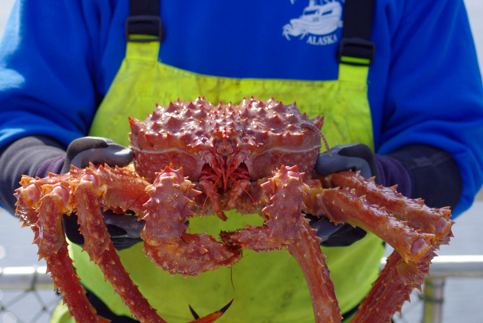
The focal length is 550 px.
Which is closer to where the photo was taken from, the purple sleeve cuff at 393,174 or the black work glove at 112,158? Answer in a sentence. When the purple sleeve cuff at 393,174 and the black work glove at 112,158 are compared by distance to the camera, the closer is the black work glove.
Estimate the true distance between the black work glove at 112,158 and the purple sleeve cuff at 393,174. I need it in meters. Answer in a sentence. The estimated distance from the purple sleeve cuff at 393,174 to the black work glove at 112,158 is 0.341 meters.
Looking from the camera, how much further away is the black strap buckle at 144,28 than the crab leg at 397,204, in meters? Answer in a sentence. Seen from the camera, the black strap buckle at 144,28 lies further off than the crab leg at 397,204 by about 0.102 meters.
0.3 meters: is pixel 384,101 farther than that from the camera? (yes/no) Yes.
